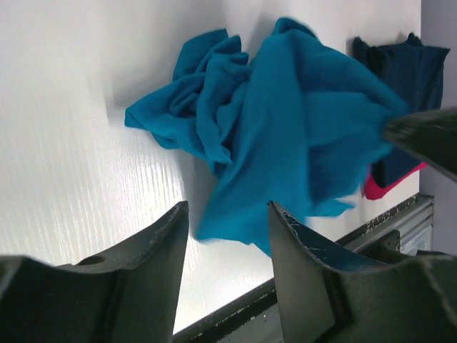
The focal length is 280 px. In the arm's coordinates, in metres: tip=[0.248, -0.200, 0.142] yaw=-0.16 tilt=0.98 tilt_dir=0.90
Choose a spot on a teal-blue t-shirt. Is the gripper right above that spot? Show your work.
Teal-blue t-shirt: pixel (285, 121)
Spot straight below the gripper: (143, 182)
Offset right in the image ≈ 0.086 m
Offset up in the image ≈ 0.051 m
Image right, in the arm's axes = (cos(yaw), sin(yaw)) = (cos(-0.16), sin(-0.16)) = (0.987, -0.159)
Image up, in the arm's axes = (-sin(yaw), cos(yaw)) = (0.159, 0.987)
Move = offset right * image right + offset up * image up = 0.086 * (0.987, -0.159) + 0.051 * (0.159, 0.987) = (0.093, 0.037) m
New position = tip + move = (0.248, -0.200) + (0.093, 0.037) = (0.341, -0.163) m
Length of the move = sqrt(0.093^2 + 0.037^2) = 0.100 m
Lined up (within 0.02 m)? 0.100 >= 0.02, so no
